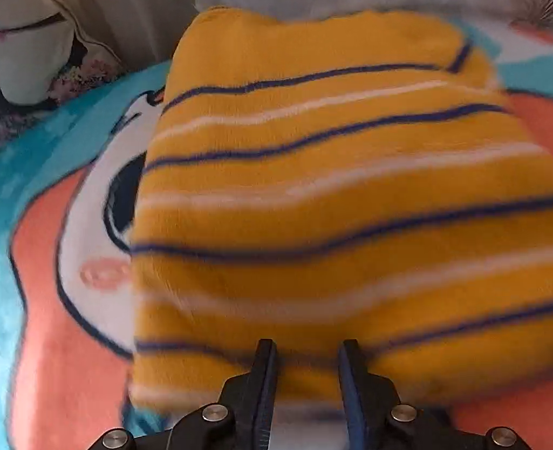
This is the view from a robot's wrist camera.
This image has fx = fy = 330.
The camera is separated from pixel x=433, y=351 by 9.2 centimeters.
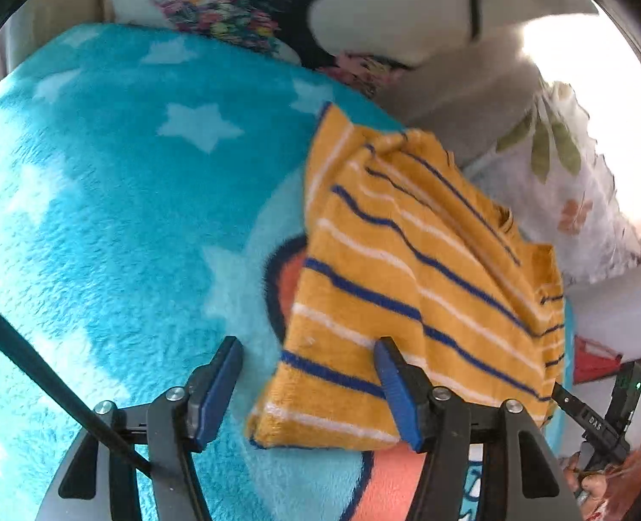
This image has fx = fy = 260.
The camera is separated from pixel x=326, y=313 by 11.2 centimeters.
